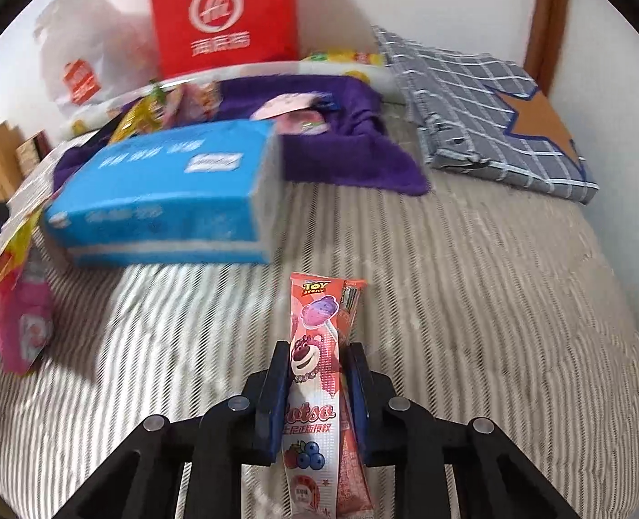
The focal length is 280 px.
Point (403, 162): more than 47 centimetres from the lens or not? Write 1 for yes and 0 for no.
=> 0
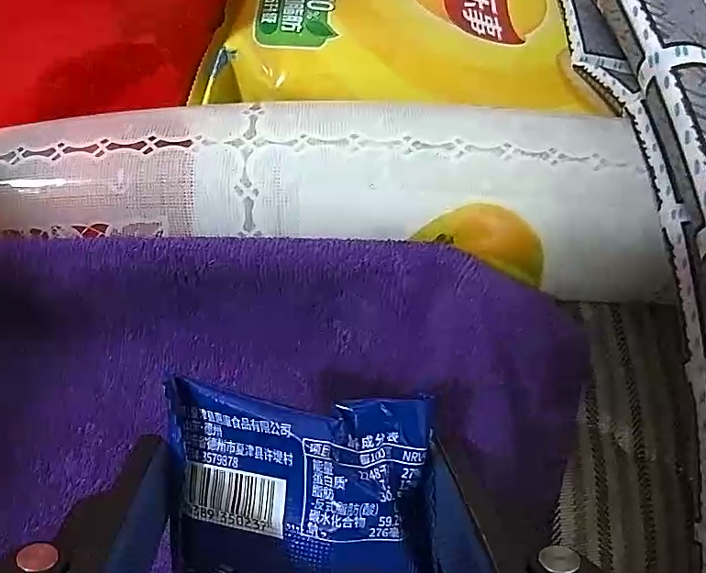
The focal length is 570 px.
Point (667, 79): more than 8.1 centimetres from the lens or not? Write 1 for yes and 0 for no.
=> 1
